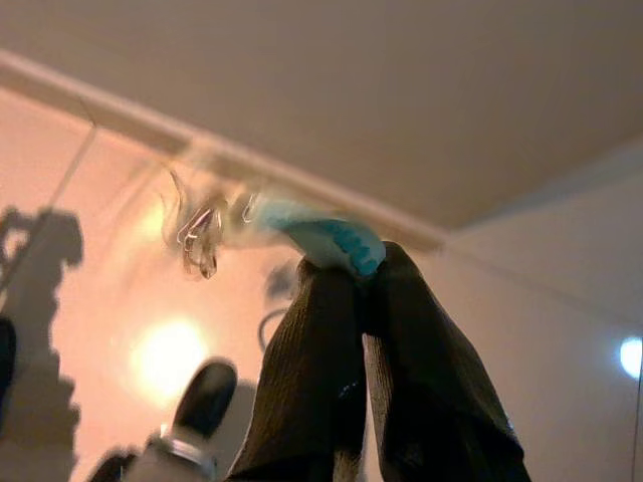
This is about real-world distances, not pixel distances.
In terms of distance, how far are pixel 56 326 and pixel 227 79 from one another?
0.480 m

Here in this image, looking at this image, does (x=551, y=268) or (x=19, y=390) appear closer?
(x=19, y=390)

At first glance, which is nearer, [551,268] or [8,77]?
[8,77]

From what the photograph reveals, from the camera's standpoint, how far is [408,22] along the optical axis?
0.321m

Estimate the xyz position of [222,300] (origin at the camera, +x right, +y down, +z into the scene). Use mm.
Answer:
(-169, 111, 689)

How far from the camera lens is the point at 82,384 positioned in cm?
62.8

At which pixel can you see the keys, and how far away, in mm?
[200,228], 699 mm

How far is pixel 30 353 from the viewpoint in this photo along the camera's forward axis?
62.3 cm

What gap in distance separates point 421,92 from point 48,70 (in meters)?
0.563

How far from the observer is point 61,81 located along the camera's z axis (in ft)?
2.012

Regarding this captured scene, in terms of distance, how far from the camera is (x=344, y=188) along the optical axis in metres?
0.649

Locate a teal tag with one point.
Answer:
(328,238)

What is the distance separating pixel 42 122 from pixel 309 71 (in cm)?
54.8

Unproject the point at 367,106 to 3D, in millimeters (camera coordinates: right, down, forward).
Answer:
(49, -138, 434)

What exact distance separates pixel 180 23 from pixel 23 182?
0.458 m

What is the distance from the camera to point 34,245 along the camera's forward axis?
0.655m

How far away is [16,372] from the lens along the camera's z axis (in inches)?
24.22

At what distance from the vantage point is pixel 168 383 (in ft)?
2.131

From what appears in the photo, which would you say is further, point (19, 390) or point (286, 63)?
point (19, 390)
